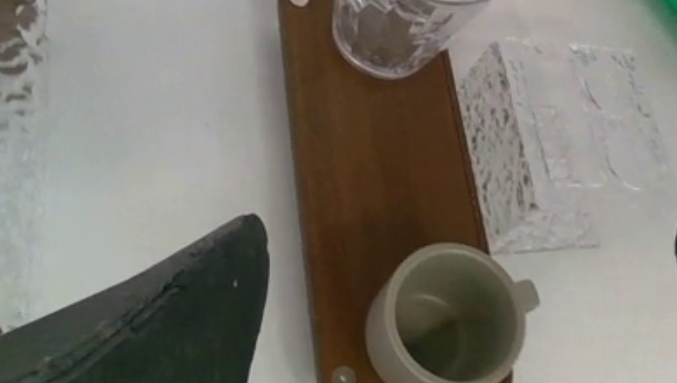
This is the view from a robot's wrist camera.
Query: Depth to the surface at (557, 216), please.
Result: 0.380 m
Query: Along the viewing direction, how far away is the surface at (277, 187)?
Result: 0.420 m
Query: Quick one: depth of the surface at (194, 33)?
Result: 0.445 m
